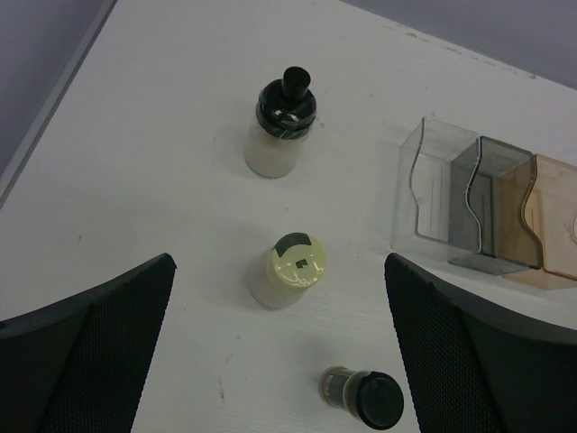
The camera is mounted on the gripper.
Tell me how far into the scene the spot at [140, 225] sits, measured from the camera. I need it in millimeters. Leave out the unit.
374

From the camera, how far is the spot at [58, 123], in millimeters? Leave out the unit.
390

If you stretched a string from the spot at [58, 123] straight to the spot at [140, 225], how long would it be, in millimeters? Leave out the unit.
153

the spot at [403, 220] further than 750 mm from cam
no

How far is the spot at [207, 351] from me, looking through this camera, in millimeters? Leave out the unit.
349

